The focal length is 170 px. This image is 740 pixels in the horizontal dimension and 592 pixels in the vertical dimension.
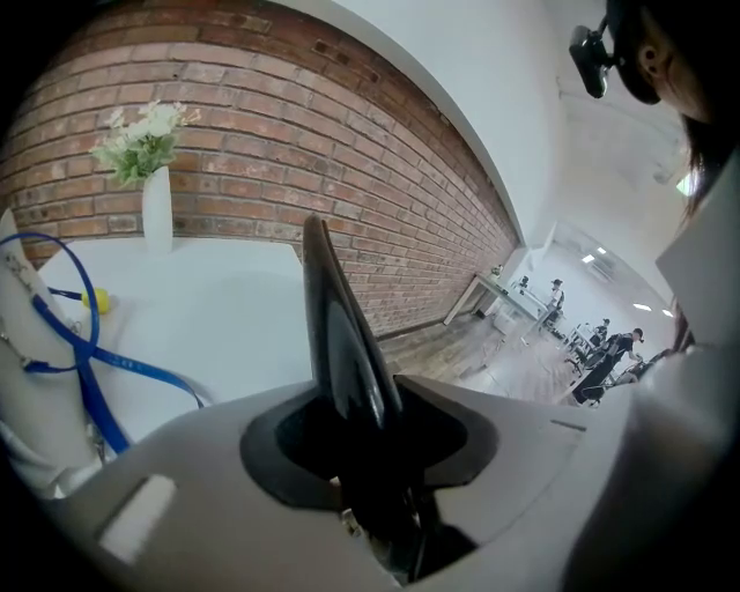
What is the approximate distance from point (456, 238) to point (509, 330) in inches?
103.97

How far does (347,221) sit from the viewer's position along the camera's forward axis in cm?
62.7

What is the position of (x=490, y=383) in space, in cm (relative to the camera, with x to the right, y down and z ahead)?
(122.0, 92.0, 143.0)

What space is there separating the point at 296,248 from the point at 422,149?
2.081ft

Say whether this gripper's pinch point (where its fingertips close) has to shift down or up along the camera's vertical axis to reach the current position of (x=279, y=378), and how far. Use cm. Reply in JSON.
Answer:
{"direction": "down", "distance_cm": 6.1}

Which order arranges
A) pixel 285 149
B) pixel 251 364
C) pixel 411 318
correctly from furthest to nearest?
pixel 411 318 → pixel 285 149 → pixel 251 364

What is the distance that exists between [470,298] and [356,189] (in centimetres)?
230.2

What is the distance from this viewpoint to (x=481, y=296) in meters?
2.628

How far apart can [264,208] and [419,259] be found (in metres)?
0.844

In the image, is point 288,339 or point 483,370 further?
point 483,370

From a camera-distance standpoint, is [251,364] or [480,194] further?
[480,194]

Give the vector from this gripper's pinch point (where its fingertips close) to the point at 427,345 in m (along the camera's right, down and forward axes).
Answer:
(0.551, 0.461, 1.489)

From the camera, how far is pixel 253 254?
0.424m

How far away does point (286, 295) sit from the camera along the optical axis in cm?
34.8

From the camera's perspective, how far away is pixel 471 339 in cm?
200.4

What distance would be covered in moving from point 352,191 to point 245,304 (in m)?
0.498

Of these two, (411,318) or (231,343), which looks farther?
(411,318)

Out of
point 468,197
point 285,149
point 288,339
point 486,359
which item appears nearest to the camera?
point 288,339

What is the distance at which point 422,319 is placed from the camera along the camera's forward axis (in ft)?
5.447

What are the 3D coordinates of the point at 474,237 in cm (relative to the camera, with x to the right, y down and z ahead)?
(84.9, -43.9, 125.3)

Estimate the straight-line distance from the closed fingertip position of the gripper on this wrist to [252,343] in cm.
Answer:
21.6

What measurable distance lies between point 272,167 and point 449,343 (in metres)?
1.990

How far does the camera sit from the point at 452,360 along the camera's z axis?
5.044 feet

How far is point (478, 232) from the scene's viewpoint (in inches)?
48.84

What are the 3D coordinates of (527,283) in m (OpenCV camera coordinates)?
(4.604, -0.234, 4.053)

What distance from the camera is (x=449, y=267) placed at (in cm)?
130.3

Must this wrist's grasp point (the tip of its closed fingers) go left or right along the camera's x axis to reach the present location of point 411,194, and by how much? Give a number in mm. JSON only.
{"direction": "right", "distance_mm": 175}
